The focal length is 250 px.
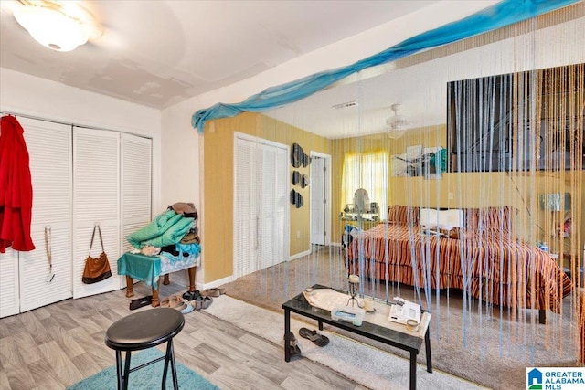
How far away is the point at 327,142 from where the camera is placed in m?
2.38

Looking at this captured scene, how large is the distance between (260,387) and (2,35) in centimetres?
316

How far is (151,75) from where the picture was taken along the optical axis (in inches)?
100

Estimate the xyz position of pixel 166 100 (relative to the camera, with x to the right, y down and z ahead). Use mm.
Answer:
(-1664, -1247, 3256)

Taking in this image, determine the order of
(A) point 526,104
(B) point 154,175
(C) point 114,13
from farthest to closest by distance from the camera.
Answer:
(B) point 154,175
(C) point 114,13
(A) point 526,104

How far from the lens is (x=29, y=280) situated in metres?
2.54

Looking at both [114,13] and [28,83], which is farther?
[28,83]

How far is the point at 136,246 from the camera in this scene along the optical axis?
9.45ft

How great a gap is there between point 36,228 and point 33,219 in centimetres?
10

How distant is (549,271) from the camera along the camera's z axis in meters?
1.40

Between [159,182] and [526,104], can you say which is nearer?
[526,104]

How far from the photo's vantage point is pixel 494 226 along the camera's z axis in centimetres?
168

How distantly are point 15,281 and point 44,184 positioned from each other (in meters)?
1.00

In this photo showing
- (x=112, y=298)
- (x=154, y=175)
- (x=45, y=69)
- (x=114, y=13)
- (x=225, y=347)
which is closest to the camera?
(x=114, y=13)

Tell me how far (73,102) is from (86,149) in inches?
20.7

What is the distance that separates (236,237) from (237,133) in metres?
1.40

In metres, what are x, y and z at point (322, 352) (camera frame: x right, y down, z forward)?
(0.23, 1.20, 1.88)

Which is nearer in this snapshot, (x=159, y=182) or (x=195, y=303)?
(x=195, y=303)

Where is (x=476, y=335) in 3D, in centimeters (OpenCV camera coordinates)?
(149, 114, 199)

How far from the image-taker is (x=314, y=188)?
2701mm

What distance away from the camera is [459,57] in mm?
1616

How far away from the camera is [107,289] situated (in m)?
3.05

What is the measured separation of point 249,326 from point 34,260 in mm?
2382
